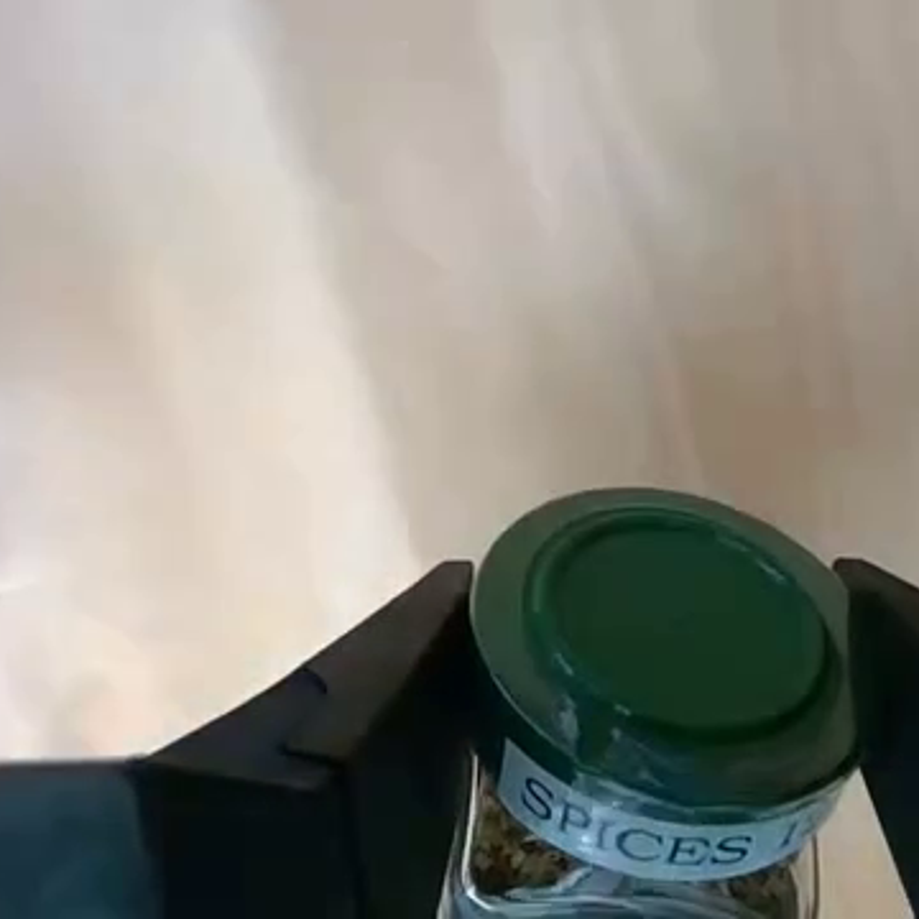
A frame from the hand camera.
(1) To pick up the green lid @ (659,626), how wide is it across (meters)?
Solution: 0.038
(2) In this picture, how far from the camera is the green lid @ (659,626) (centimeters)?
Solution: 8.5
